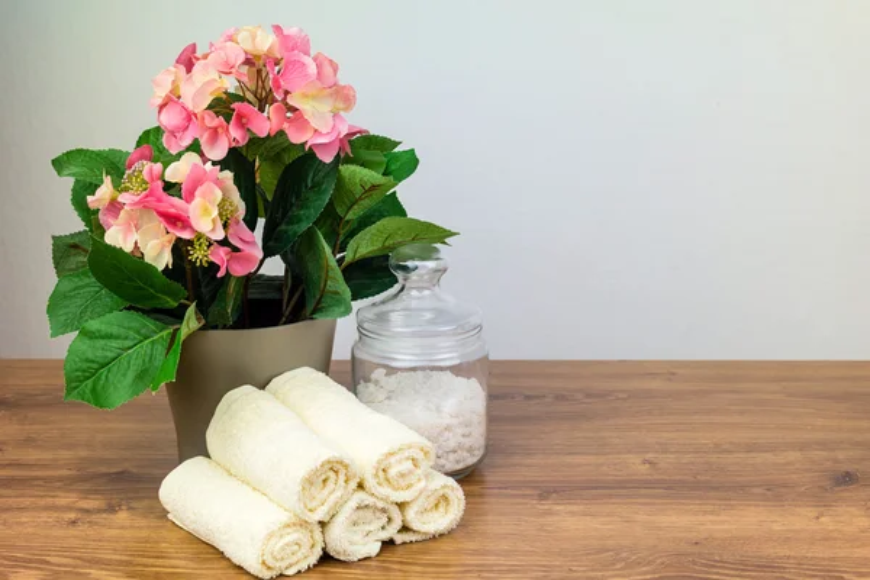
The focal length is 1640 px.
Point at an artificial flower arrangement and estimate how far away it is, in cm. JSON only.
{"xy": [216, 206], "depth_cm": 111.9}
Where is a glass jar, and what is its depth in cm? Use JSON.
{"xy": [425, 360], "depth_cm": 123.4}
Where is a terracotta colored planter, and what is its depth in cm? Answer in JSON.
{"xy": [237, 370], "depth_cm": 120.5}
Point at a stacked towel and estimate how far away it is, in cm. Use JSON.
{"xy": [239, 521], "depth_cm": 109.1}
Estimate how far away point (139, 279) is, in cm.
113.9
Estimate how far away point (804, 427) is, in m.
1.345
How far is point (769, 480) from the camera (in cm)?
122.4
